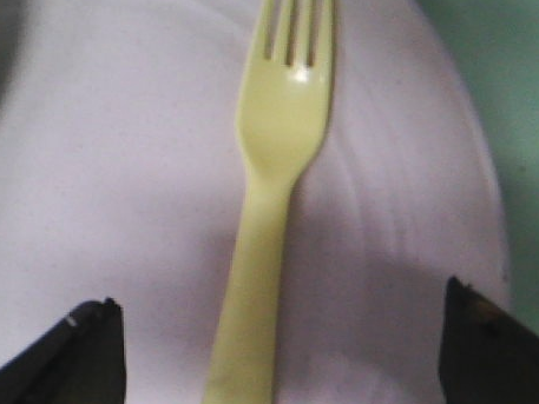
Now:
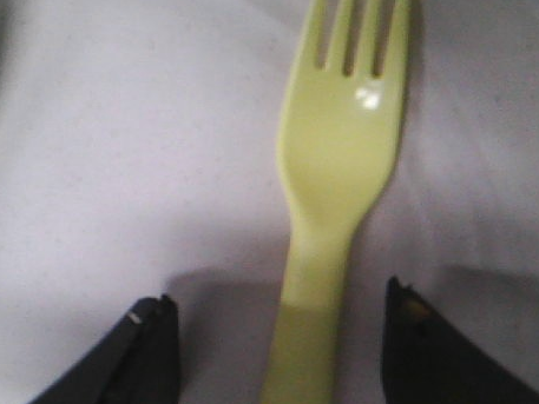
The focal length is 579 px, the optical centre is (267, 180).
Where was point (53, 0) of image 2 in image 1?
[61, 6]
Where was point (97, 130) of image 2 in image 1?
[95, 107]
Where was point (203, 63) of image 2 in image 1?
[179, 56]
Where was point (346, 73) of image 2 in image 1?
[288, 63]
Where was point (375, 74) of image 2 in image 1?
[309, 64]
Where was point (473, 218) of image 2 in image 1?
[384, 174]
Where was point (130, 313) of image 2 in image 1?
on the gripper
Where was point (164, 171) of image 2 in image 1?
[147, 140]
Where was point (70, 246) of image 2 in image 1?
[72, 199]
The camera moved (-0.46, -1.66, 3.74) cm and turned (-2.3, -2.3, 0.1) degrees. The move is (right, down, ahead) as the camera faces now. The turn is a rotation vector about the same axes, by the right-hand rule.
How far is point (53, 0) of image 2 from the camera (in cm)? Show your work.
Same point in image 1: (61, 6)
Lens distortion: small
Corrected for the turn = (61, 6) rotated by (2.3, 2.3, -0.1) degrees = (84, -17)
Parallax in x = 84 - 53 = 31 px
Pixels from centre = 84 - 267 = -183 px
Depth = (focal length * move right - pixels from centre * move ahead) / parallax = (579 * (-0.46) - (-183) * 3.74) / 31 = (-266.34 - (-684.42)) / 31 = 418.08 / 31 = 13.5 cm
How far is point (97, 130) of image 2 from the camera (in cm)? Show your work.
Same point in image 1: (95, 107)
Lens distortion: small
Corrected for the turn = (95, 107) rotated by (2.3, 2.3, -0.1) degrees = (119, 84)
Parallax in y = 84 - 130 = -46 px
Pixels from centre = 84 - 180 = -96 px
Depth = (focal length * move down - pixels from centre * move ahead) / parallax = (579 * (-1.66) - (-96) * 3.74) / (-46) = (-961.14 - (-359.04)) / (-46) = -602.1 / (-46) = 13.1 cm
